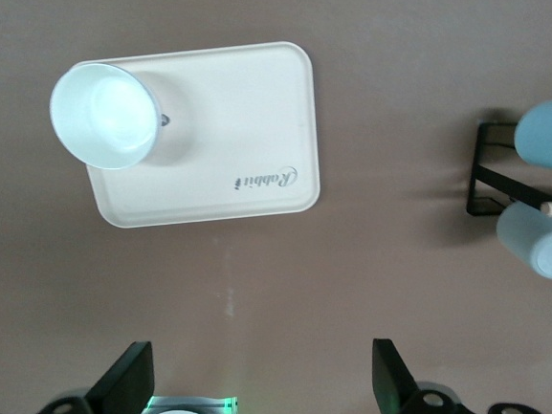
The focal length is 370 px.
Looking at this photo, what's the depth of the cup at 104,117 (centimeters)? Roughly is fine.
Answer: 47 centimeters
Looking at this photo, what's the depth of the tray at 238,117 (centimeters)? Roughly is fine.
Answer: 49 centimeters
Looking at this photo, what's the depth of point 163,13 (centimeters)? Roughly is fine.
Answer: 45 centimeters
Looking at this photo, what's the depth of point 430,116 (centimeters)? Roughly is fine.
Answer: 49 centimeters
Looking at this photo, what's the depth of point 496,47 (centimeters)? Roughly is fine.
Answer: 46 centimeters
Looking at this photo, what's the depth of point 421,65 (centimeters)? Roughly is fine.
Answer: 46 centimeters
